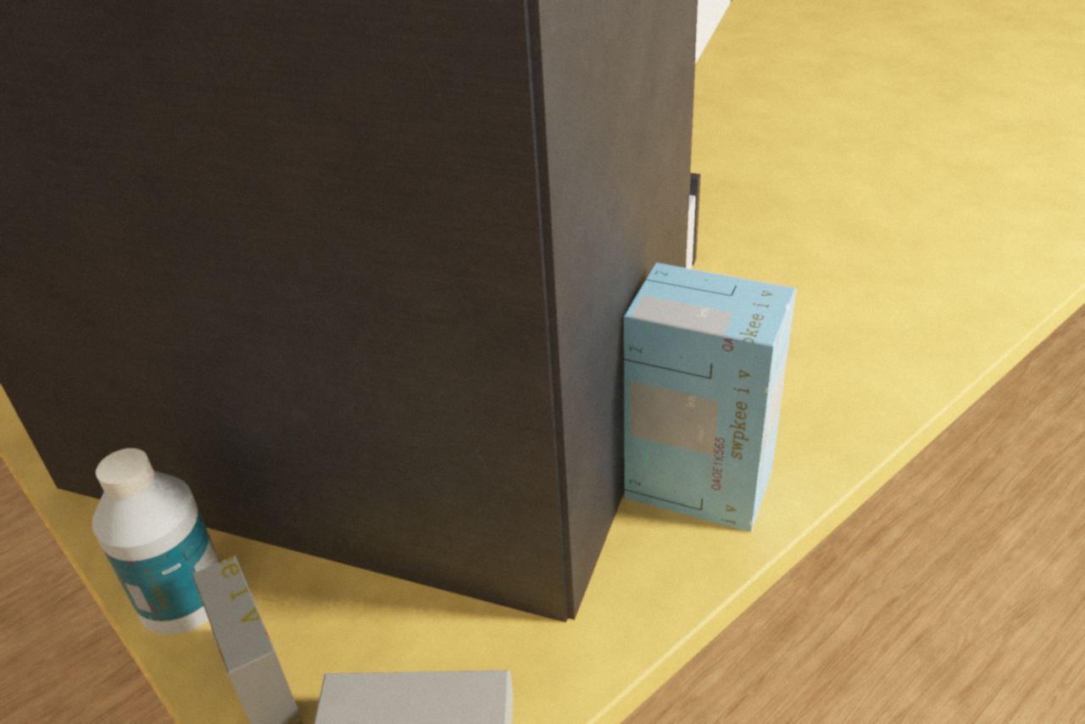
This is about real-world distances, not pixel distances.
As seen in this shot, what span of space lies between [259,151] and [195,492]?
314 mm

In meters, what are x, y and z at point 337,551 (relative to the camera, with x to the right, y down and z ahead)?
(-0.143, 0.132, 0.674)

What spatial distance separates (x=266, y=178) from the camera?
0.48 meters

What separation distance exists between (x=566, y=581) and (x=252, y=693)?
197 millimetres

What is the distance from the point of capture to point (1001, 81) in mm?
1231

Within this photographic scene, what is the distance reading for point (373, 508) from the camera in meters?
0.63

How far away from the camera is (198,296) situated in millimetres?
555

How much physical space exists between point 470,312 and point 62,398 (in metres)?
0.35

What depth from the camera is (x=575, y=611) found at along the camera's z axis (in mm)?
630

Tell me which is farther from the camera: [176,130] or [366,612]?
[366,612]

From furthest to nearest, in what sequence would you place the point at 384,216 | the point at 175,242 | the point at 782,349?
the point at 782,349
the point at 175,242
the point at 384,216

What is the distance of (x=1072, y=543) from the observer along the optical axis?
5.376 feet

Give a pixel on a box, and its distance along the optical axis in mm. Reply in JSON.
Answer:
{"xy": [703, 392], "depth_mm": 620}

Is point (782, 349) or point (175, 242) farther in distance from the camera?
point (782, 349)

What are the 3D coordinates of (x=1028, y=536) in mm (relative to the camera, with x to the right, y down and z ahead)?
(834, 299, 1655)

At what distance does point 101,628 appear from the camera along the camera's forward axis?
5.298 feet

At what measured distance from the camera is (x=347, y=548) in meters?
0.67

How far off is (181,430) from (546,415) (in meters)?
0.28
